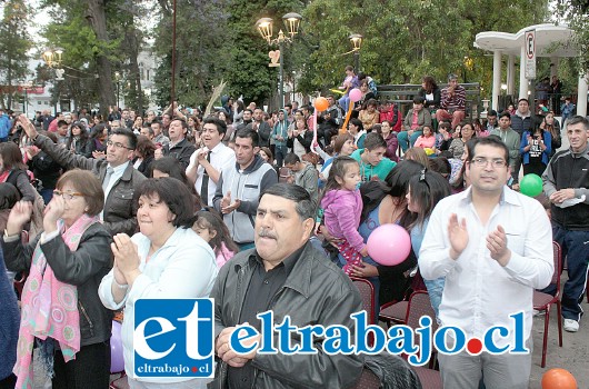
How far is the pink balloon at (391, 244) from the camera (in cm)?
411.7
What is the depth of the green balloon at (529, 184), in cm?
637.9
